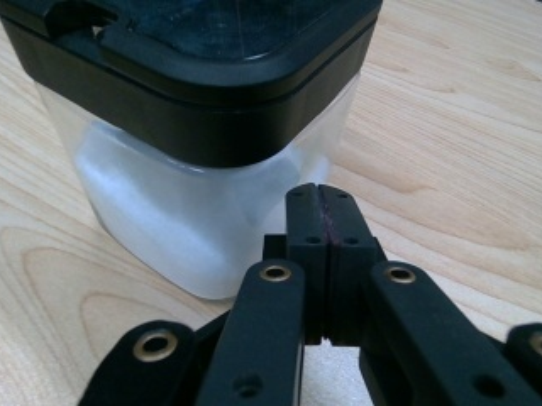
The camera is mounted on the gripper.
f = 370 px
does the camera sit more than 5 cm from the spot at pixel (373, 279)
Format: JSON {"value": true}
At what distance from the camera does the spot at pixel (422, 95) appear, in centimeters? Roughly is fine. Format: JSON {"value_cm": 22}
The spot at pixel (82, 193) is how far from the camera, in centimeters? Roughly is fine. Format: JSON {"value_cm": 15}
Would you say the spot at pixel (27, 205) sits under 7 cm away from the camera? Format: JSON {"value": false}
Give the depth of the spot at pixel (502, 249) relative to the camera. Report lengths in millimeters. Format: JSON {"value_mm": 150}
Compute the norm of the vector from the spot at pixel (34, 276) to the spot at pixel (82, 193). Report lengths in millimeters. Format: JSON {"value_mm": 38}
